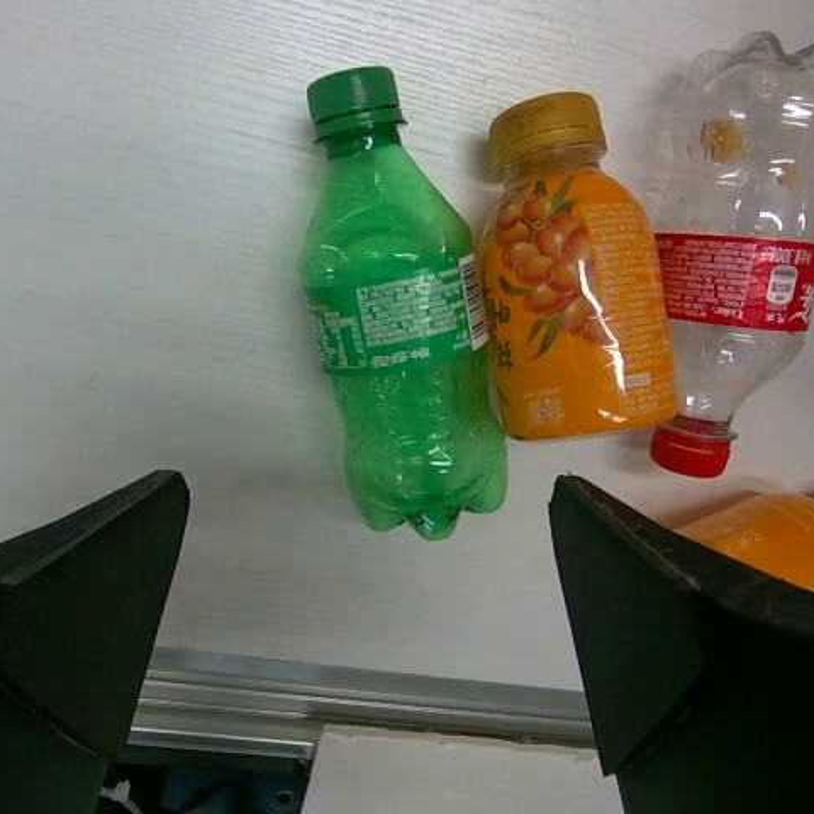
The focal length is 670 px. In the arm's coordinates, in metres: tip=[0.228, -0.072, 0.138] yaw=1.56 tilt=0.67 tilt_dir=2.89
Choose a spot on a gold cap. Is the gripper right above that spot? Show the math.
Gold cap: at (546, 119)
Going straight down, the gripper lands at: (320, 380)
Offset right in the picture ~ 0.074 m
Offset up in the picture ~ 0.094 m
Picture right, in the arm's axes = (cos(yaw), sin(yaw)) = (cos(1.56), sin(1.56)) = (0.011, 1.000)
Picture up, in the arm's axes = (-sin(yaw), cos(yaw)) = (-1.000, 0.011)
Move = offset right * picture right + offset up * picture up = 0.074 * (0.011, 1.000) + 0.094 * (-1.000, 0.011) = (-0.093, 0.075) m
New position = tip + move = (0.228, -0.072) + (-0.093, 0.075) = (0.135, 0.003) m
Distance to move = sqrt((-0.093)**2 + 0.075**2) = 0.119 m
Lined up (within 0.02 m)? 0.119 >= 0.02, so no
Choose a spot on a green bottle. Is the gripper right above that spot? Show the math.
Green bottle: at (389, 270)
Going straight down, the gripper lands at: (320, 380)
Offset right in the picture ~ 0.018 m
Offset up in the picture ~ 0.045 m
Picture right, in the arm's axes = (cos(yaw), sin(yaw)) = (cos(1.56), sin(1.56)) = (0.011, 1.000)
Picture up, in the arm's axes = (-sin(yaw), cos(yaw)) = (-1.000, 0.011)
Move = offset right * picture right + offset up * picture up = 0.018 * (0.011, 1.000) + 0.045 * (-1.000, 0.011) = (-0.045, 0.018) m
New position = tip + move = (0.228, -0.072) + (-0.045, 0.018) = (0.183, -0.054) m
Distance to move = sqrt((-0.045)**2 + 0.018**2) = 0.048 m
Lined up (within 0.02 m)? 0.048 >= 0.02, so no
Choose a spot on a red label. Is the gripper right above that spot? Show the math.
Red label: at (719, 280)
Going straight down, the gripper lands at: (320, 380)
Offset right in the picture ~ 0.135 m
Offset up in the picture ~ 0.041 m
Picture right, in the arm's axes = (cos(yaw), sin(yaw)) = (cos(1.56), sin(1.56)) = (0.011, 1.000)
Picture up, in the arm's axes = (-sin(yaw), cos(yaw)) = (-1.000, 0.011)
Move = offset right * picture right + offset up * picture up = 0.135 * (0.011, 1.000) + 0.041 * (-1.000, 0.011) = (-0.040, 0.135) m
New position = tip + move = (0.228, -0.072) + (-0.040, 0.135) = (0.188, 0.063) m
Distance to move = sqrt((-0.040)**2 + 0.135**2) = 0.141 m
Lined up (within 0.02 m)? 0.141 >= 0.02, so no
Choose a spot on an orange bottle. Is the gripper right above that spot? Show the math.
Orange bottle: at (568, 255)
Going straight down, the gripper lands at: (320, 380)
Offset right in the picture ~ 0.074 m
Offset up in the picture ~ 0.050 m
Picture right, in the arm's axes = (cos(yaw), sin(yaw)) = (cos(1.56), sin(1.56)) = (0.011, 1.000)
Picture up, in the arm's axes = (-sin(yaw), cos(yaw)) = (-1.000, 0.011)
Move = offset right * picture right + offset up * picture up = 0.074 * (0.011, 1.000) + 0.050 * (-1.000, 0.011) = (-0.049, 0.075) m
New position = tip + move = (0.228, -0.072) + (-0.049, 0.075) = (0.179, 0.003) m
Distance to move = sqrt((-0.049)**2 + 0.075**2) = 0.090 m
Lined up (within 0.02 m)? 0.090 >= 0.02, so no
